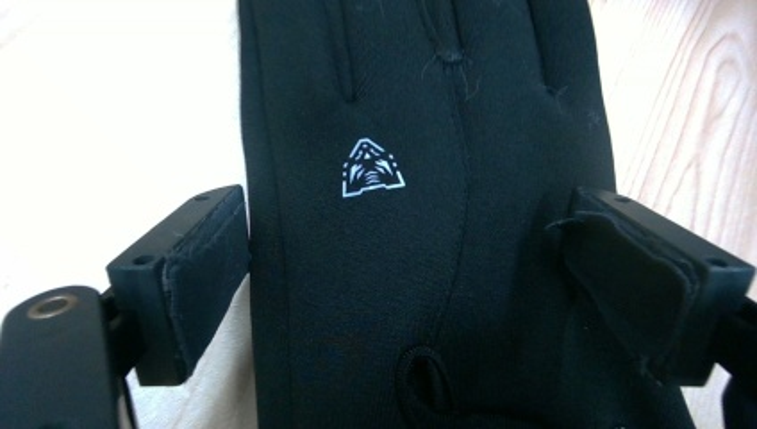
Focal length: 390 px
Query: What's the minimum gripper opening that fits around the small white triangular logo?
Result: 14 millimeters.
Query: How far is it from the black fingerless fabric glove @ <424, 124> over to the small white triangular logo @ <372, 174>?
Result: 23 millimeters.
